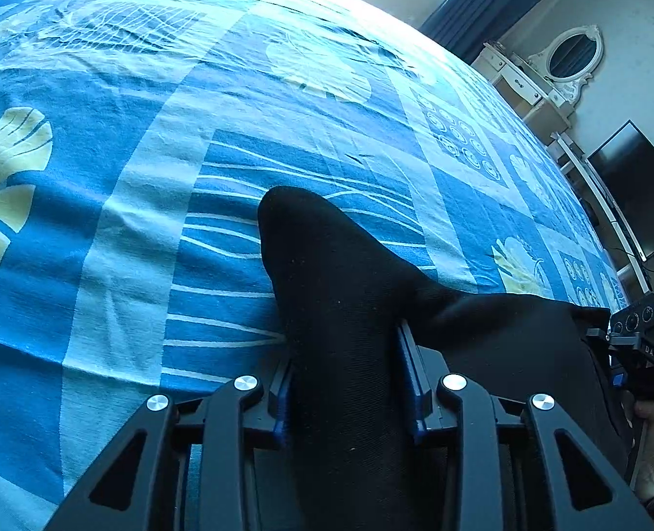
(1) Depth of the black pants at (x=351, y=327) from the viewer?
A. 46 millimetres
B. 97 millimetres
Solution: B
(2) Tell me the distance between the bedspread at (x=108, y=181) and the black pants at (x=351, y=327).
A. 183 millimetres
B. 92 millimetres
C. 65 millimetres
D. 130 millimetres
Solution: D
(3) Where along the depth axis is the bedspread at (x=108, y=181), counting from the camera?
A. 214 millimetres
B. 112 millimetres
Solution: B
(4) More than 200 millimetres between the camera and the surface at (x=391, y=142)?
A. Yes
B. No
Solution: A
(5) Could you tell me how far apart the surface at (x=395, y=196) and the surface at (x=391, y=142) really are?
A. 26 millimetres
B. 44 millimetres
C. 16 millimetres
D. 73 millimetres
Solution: D
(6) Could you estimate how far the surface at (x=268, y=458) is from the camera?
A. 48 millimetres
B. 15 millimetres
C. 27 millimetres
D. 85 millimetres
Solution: D
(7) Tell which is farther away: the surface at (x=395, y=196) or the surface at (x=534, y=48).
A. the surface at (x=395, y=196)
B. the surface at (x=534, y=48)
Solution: B
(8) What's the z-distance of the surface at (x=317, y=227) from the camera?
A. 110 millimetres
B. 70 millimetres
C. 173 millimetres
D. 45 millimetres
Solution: A
